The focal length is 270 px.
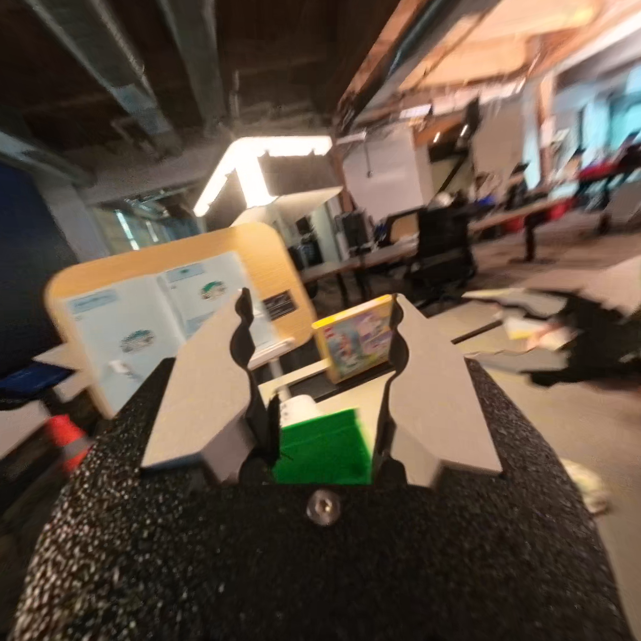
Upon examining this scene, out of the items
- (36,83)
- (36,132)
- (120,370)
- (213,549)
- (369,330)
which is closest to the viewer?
(213,549)

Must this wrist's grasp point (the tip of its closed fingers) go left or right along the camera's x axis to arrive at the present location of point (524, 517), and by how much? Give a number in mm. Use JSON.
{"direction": "right", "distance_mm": 39}

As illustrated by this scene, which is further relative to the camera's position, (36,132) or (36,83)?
(36,132)

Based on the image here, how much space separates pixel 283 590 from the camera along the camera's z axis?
0.133 feet

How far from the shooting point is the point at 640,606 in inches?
8.04

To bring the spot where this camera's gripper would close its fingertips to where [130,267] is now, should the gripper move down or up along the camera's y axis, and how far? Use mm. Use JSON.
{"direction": "up", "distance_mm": 62}

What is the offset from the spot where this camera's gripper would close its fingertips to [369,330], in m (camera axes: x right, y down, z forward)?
(0.110, 0.037, 0.452)

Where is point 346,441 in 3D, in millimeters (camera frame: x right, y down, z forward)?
(35, 162, 360)

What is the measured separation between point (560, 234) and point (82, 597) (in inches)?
221.71

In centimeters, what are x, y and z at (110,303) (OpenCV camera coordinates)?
(-29.0, -2.4, 37.0)

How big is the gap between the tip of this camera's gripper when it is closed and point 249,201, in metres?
0.342

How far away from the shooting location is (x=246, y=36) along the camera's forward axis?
3026 mm

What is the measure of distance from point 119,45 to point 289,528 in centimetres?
329.2

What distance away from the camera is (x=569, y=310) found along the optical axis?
0.301 metres

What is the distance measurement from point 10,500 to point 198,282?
1347 millimetres

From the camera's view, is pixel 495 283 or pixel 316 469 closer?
pixel 316 469

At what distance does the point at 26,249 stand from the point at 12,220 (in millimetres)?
156

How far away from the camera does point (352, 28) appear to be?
3054 mm

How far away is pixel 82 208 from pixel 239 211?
17.245 feet

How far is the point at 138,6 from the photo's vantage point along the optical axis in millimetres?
2236

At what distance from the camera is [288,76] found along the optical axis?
375.3 cm

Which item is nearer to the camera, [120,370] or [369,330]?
[120,370]

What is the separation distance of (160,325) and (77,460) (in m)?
1.124

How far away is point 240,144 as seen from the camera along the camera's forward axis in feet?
1.345

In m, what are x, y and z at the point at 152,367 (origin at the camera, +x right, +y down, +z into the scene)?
(-0.238, 0.067, 0.382)

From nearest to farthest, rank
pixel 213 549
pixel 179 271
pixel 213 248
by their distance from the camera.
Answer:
1. pixel 213 549
2. pixel 179 271
3. pixel 213 248

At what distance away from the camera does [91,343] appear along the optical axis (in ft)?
1.175
